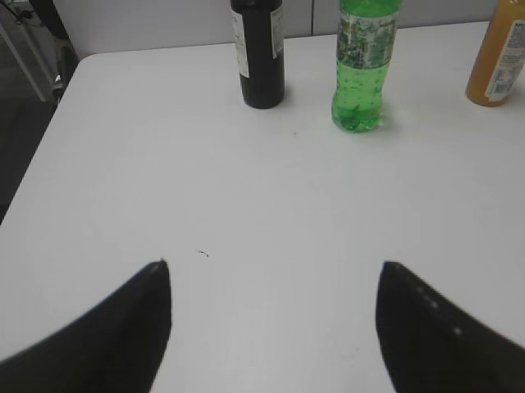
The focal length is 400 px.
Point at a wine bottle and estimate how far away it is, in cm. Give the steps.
Position in the image: (257, 18)
Opposite edges: (237, 54), (283, 52)
Size in the image = √((283 − 237)² + (54 − 52)²) = 46 px
Physical size ≈ 5.4 cm
Depth = focal length × physical size / size in the image = 400 × 5.4 / 46 = 47.0 cm
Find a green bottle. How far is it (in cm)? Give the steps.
Position in the image: (367, 20)
Opposite edges: (337, 63), (387, 66)
Size in the image = √((387 − 337)² + (66 − 63)²) = 50 px
Physical size ≈ 5.1 cm
Depth = focal length × physical size / size in the image = 400 × 5.1 / 50 = 40.8 cm
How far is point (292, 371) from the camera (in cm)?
30.3
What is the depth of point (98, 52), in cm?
62.3
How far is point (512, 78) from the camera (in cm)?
47.0
